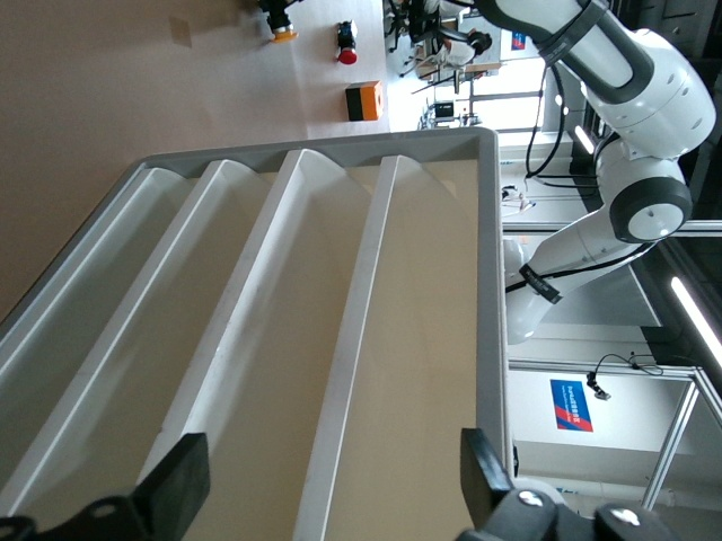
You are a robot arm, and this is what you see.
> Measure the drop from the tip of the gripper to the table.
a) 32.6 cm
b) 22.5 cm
b) 22.5 cm
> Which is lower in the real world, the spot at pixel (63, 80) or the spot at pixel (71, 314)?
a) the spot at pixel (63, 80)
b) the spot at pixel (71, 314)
a) the spot at pixel (63, 80)
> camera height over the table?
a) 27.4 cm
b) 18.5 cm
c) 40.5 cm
a) 27.4 cm
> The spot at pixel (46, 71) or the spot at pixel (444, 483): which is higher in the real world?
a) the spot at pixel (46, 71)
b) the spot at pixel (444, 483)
b) the spot at pixel (444, 483)
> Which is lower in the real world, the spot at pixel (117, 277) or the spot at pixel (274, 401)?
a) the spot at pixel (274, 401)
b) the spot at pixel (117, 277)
b) the spot at pixel (117, 277)
